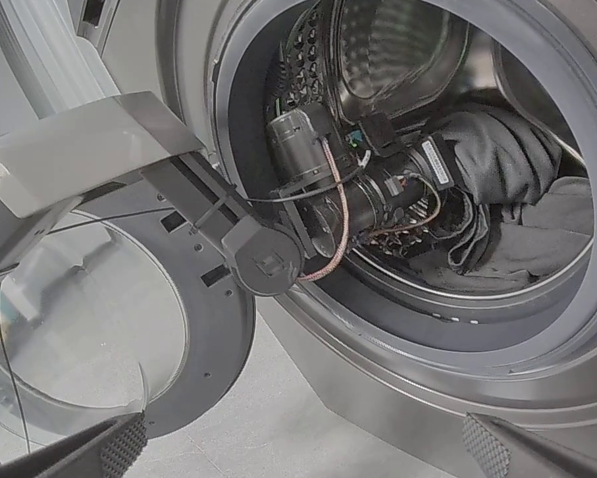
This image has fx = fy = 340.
the surface at column 35, row 311 vs the surface at column 252, row 43 nearer:
surface at column 252, row 43
the surface at column 120, row 296 distance from lens (inches):
14.5
estimated depth of the surface at column 87, row 153 (inches):
7.9
the surface at column 262, row 20 distance from viewpoint (inches):
7.3
the surface at column 222, row 0 depth value (inches):
8.0
camera-to-surface at column 507, row 43 distance (inches):
4.5
distance between the surface at column 87, row 153 and the surface at column 120, row 296 (inches):
8.6
